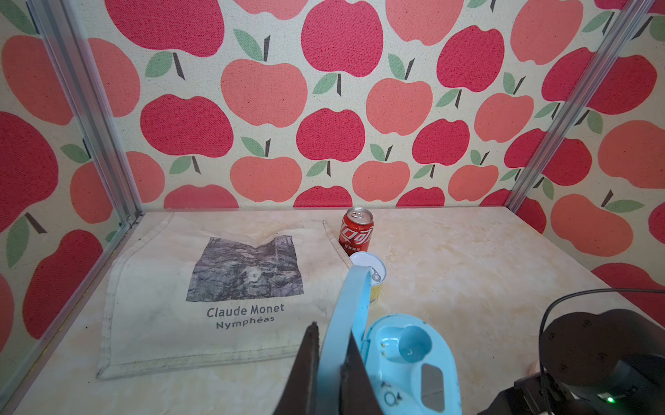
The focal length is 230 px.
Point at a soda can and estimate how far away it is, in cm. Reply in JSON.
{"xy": [356, 229], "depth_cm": 44.8}
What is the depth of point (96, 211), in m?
0.489
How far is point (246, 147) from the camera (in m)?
0.577
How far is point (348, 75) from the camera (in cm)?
54.7
